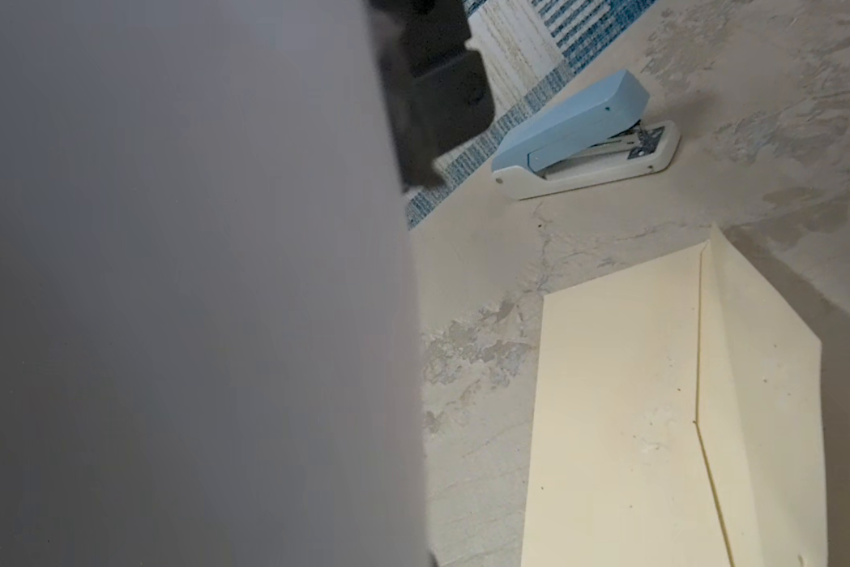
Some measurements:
the blue stapler at (587,143) to the gaping tan envelope at (673,558) straight line = 273 mm
depth of the gaping tan envelope at (673,558) = 238 mm
the blue stapler at (587,143)_width = 68 mm
the blue stapler at (587,143) camera range = 414 mm
